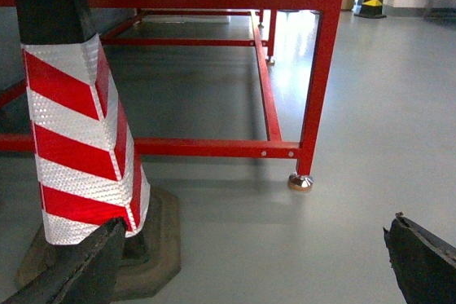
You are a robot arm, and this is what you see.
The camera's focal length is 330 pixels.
The red strip at pixel (x=48, y=81): how wide?
5.3cm wide.
